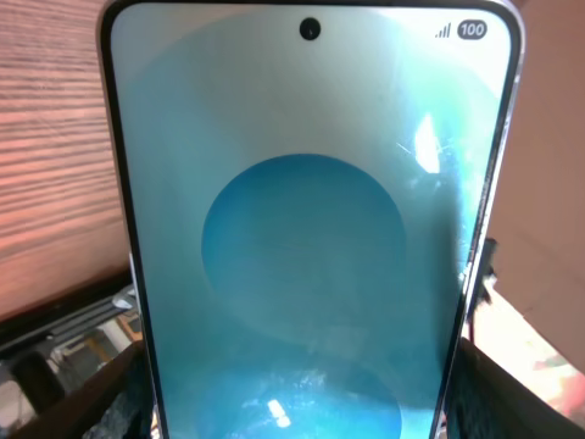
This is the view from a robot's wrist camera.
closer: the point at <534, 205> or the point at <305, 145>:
The point at <305, 145>
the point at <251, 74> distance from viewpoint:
69 millimetres
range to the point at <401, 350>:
89 millimetres
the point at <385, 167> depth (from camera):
75 millimetres
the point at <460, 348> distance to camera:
84 millimetres
